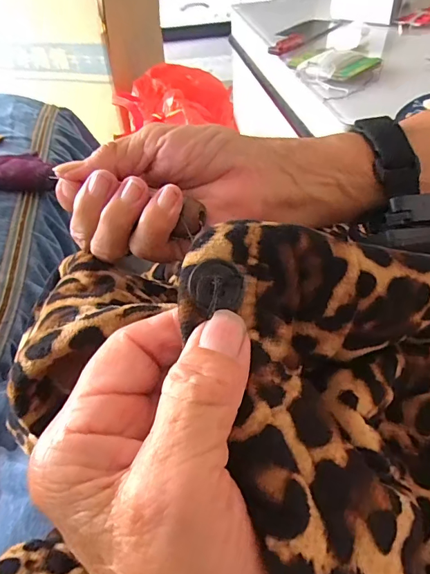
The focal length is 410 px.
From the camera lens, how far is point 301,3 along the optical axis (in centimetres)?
117.3

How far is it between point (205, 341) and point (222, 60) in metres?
2.73

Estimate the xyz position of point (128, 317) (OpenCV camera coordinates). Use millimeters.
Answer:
(-35, 12, 165)

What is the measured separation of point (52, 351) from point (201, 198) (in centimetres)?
11.3

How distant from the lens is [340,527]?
0.12 m

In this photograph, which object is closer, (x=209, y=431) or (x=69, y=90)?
(x=209, y=431)

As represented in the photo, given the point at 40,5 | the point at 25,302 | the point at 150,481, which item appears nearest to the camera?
the point at 150,481

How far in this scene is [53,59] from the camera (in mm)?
1258

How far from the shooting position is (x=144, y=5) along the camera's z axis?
150.4cm

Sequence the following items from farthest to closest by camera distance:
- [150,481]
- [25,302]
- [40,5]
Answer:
1. [40,5]
2. [25,302]
3. [150,481]

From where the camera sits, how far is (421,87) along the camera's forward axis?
70.9 cm

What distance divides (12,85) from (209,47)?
4.675 ft

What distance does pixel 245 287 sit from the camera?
0.15 meters

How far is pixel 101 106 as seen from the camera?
53.58 inches

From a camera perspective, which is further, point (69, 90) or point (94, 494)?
point (69, 90)

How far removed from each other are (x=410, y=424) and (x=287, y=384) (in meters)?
0.10

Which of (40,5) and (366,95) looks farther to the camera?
(40,5)

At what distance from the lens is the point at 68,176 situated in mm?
218

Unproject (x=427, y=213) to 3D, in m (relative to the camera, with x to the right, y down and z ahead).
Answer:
(0.119, -0.041, 0.231)

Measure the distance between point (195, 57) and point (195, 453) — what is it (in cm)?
277.3

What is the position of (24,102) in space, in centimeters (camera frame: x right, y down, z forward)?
(-38.8, -37.7, 84.1)

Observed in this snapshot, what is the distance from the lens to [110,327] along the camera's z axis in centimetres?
16.3
